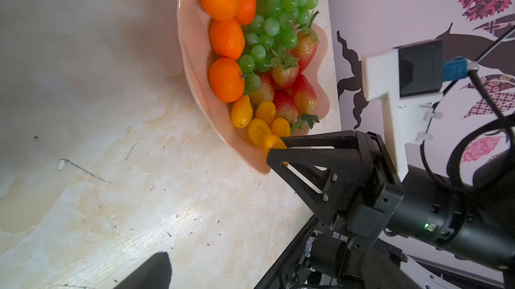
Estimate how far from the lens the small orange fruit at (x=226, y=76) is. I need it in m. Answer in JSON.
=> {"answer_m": 0.211}
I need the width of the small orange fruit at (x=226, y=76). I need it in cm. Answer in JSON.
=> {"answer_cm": 3.5}
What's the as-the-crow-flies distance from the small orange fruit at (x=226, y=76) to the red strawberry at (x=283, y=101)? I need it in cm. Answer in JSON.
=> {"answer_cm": 9.5}
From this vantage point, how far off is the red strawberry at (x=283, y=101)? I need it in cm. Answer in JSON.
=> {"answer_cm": 28.0}
